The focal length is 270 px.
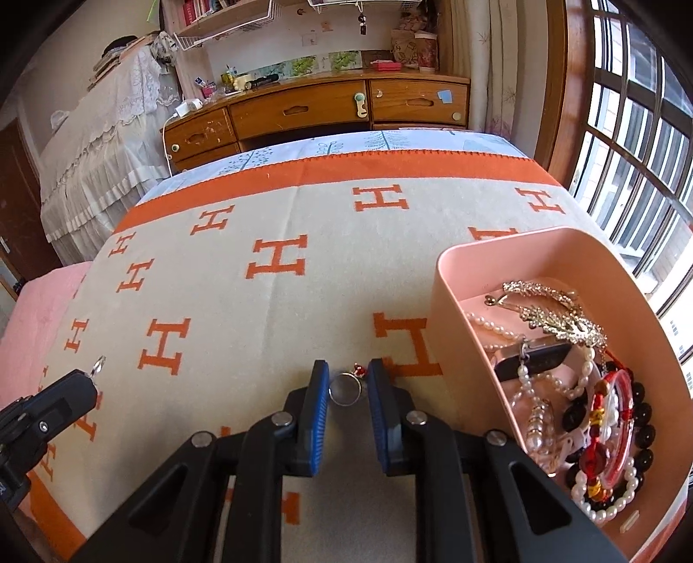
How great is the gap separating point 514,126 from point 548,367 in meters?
0.92

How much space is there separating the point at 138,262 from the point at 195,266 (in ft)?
0.34

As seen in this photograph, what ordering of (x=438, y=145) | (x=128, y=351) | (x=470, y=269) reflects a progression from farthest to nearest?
(x=438, y=145) → (x=128, y=351) → (x=470, y=269)

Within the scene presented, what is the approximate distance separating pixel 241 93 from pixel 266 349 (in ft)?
3.73

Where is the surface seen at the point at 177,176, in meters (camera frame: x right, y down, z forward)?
(-0.322, -0.232, 0.387)

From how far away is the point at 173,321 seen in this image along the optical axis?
0.550 feet

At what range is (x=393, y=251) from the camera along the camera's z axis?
18.2 centimetres

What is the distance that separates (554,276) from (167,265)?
1.068ft

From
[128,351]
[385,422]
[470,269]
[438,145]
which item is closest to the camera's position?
[385,422]

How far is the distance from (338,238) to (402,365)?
0.11 m

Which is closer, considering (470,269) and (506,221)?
(470,269)

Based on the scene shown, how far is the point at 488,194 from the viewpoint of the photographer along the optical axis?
0.22 metres

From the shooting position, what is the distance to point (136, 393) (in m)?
0.13

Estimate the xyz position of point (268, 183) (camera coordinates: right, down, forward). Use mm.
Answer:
(-90, -132, 275)

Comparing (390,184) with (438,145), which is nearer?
(390,184)

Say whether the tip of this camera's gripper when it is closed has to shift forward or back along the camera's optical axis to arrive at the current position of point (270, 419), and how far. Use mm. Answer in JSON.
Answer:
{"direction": "back", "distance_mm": 52}

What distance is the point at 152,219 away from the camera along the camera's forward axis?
286 mm

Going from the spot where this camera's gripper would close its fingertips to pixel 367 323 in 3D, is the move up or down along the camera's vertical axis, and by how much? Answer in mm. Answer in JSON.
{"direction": "up", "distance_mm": 22}

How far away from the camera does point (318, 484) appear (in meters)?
0.10

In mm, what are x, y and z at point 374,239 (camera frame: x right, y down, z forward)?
(20, -44, 192)

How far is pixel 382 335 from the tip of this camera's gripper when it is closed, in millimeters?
28

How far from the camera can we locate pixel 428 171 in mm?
252

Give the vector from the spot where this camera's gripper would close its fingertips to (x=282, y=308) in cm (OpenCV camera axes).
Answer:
(-4.2, -3.0, 3.3)

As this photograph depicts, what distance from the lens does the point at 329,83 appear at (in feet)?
2.11

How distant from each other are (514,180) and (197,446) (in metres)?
0.34

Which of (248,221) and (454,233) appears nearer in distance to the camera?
(454,233)

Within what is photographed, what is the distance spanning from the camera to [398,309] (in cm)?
15.2
